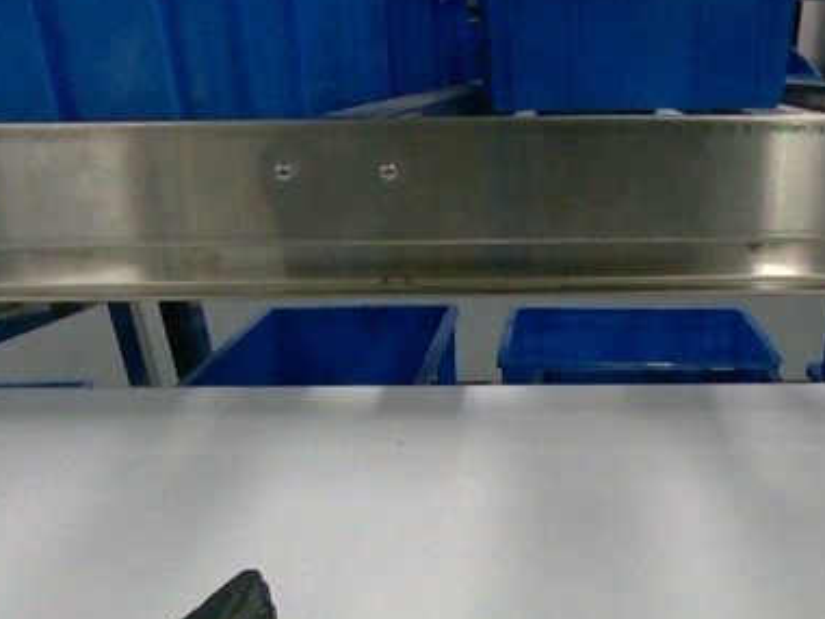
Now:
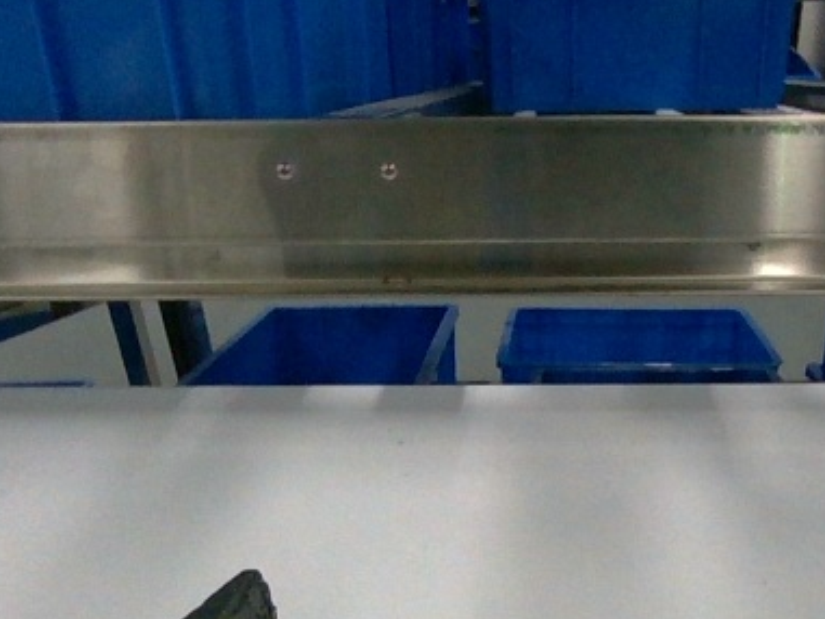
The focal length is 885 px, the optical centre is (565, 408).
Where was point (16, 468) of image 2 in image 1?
[15, 469]
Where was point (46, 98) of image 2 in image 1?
[45, 98]
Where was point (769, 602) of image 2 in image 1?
[770, 603]
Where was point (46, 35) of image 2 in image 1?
[45, 36]
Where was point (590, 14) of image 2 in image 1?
[589, 13]
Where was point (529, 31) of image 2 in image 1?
[529, 30]
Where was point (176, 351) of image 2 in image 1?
[176, 352]
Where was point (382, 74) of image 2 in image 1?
[381, 74]
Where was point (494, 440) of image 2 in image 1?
[494, 440]
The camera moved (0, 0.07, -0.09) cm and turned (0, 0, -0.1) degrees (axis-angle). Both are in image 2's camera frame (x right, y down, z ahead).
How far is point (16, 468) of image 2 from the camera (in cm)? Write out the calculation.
In image 1: (15, 469)
Lens distortion: small
Corrected for the turn = (15, 469) rotated by (0, 0, 0.1) degrees = (15, 468)
Disparity in x = 15 - 16 = -1 px, too small to triangulate
Depth: about 50.2 cm
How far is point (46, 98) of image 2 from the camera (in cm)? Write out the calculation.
In image 1: (45, 98)
Lens distortion: small
Corrected for the turn = (45, 98) rotated by (0, 0, 0.1) degrees = (46, 97)
Disparity in y = 97 - 98 = -1 px, too small to triangulate
Depth: about 47.1 cm
